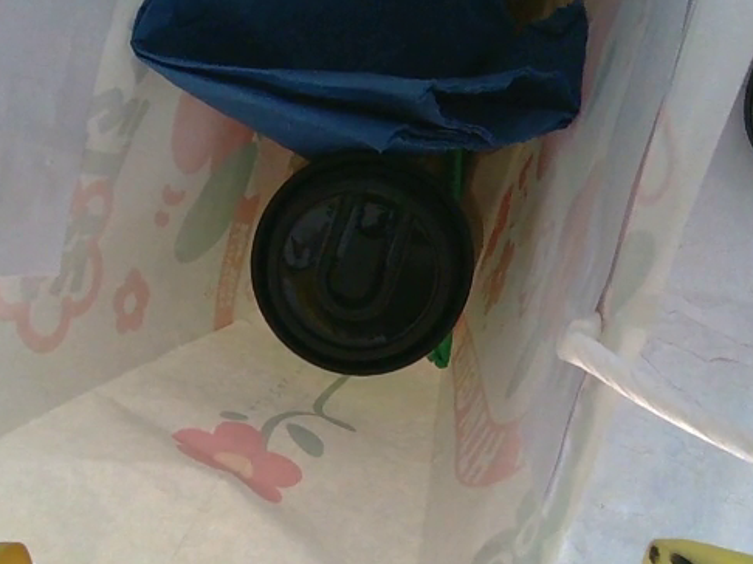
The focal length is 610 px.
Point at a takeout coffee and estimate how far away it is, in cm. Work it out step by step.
Location: (361, 264)
Opposite edges: (311, 363), (412, 162)
Size in the image = sqrt((412 - 311)^2 + (363 - 162)^2) = 225 px
Actual size: about 8.6 cm
Distance from the camera = focal length * actual size / size in the image = 610 * 8.6 / 225 = 23.3 cm
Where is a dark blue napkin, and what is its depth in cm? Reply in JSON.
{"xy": [364, 47], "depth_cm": 21.4}
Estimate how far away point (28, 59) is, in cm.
12.4
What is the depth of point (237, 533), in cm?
14.8
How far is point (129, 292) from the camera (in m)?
0.193
